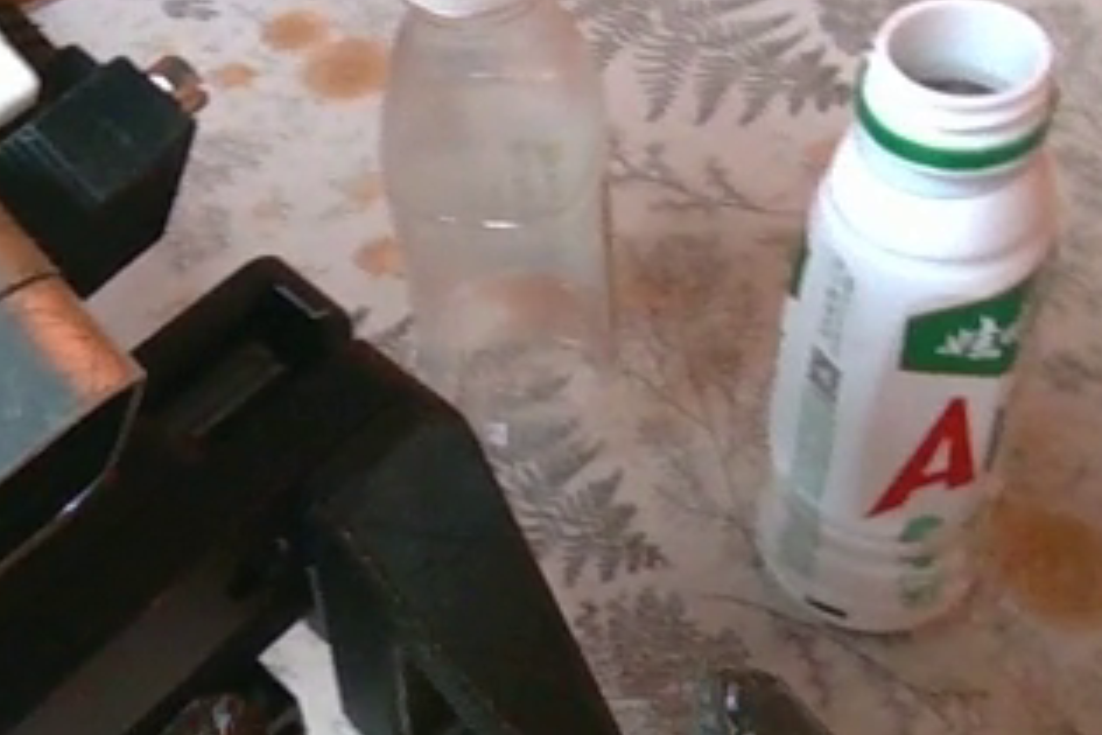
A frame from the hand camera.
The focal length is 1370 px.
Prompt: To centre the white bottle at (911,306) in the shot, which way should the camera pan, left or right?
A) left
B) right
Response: B

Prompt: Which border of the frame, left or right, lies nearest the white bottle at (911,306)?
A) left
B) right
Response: B

